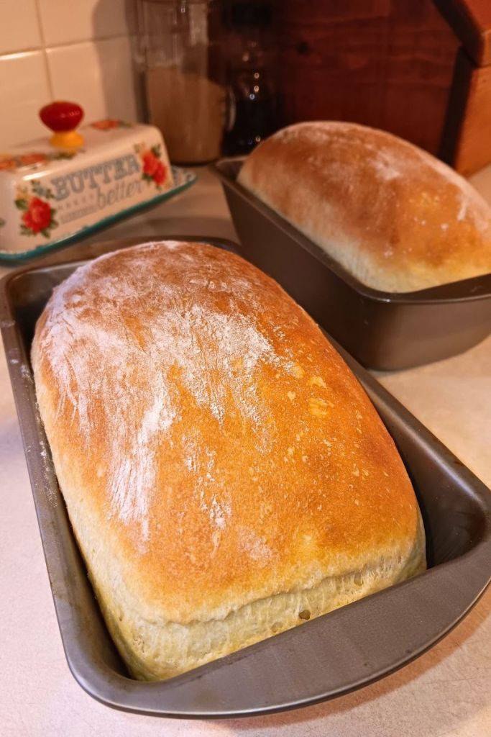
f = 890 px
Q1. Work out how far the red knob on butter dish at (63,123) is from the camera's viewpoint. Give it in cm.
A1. approximately 64 cm

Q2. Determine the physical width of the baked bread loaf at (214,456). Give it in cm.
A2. approximately 15 cm

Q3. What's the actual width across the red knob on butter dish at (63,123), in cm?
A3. approximately 4 cm

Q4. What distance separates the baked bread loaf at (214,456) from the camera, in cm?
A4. approximately 40 cm

